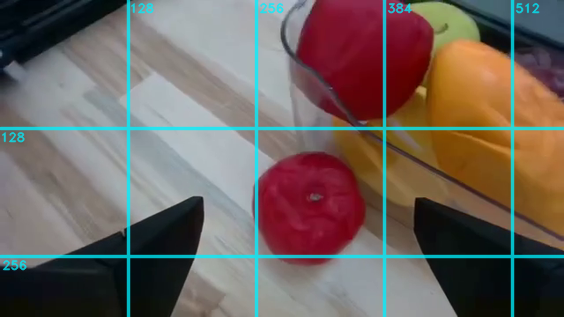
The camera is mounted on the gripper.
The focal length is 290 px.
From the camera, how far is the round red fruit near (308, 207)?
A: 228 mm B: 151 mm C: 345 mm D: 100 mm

B: 151 mm

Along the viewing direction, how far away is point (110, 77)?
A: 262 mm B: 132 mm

A: 262 mm

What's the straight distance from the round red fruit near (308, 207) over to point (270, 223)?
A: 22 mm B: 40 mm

A: 22 mm

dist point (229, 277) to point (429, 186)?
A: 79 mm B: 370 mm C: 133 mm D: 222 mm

C: 133 mm

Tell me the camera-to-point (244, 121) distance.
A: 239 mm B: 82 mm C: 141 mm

A: 239 mm

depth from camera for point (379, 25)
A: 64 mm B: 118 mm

B: 118 mm

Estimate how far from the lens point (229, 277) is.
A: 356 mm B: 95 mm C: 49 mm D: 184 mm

D: 184 mm

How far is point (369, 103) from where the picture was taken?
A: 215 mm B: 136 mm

B: 136 mm

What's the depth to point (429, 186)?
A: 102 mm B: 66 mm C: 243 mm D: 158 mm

D: 158 mm

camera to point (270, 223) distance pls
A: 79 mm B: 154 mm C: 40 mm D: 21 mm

B: 154 mm

